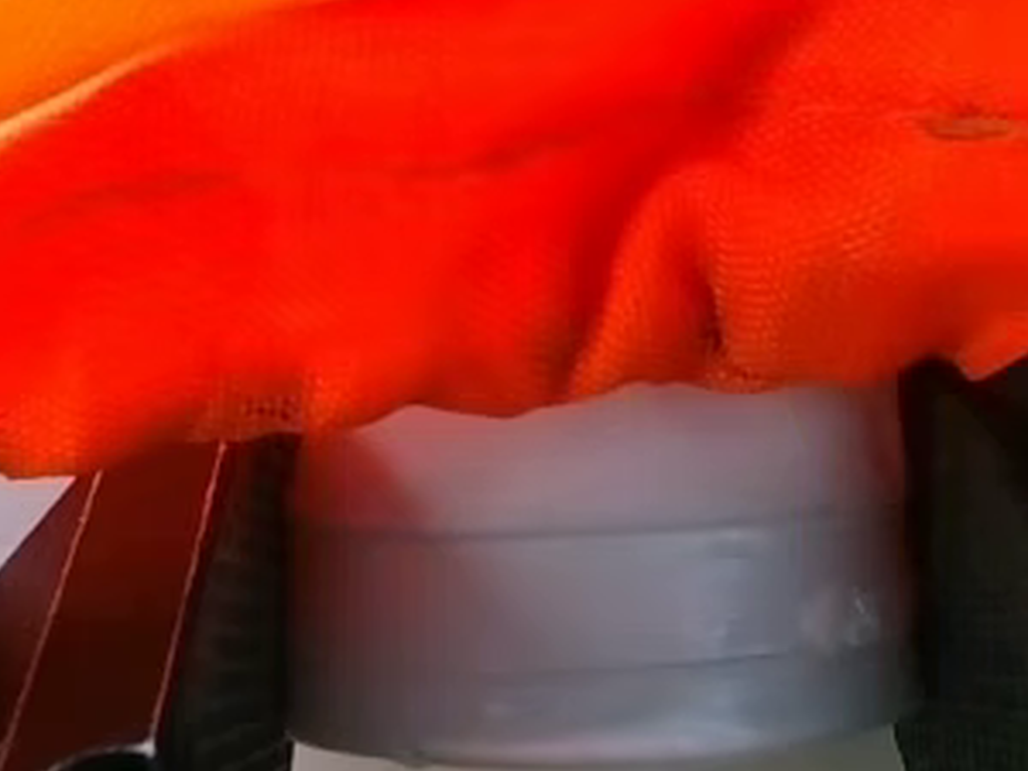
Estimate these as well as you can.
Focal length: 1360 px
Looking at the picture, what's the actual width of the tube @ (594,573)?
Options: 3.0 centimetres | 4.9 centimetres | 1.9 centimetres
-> 1.9 centimetres
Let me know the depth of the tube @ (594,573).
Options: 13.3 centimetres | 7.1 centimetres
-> 7.1 centimetres
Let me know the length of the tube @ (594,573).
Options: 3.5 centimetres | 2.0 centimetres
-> 3.5 centimetres
